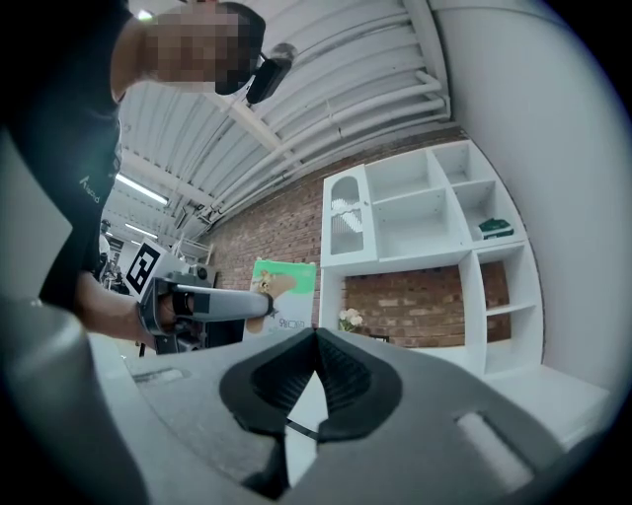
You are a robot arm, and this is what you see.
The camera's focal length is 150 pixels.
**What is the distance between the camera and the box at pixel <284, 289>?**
roughly 15.7 cm

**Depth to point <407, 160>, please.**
roughly 80.0 cm

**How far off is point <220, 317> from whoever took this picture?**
roughly 12.1 cm

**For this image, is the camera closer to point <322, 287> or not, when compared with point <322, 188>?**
yes

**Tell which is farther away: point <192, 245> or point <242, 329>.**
point <192, 245>

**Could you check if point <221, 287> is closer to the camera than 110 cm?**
no

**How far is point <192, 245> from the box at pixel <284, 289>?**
roughly 328.8 cm

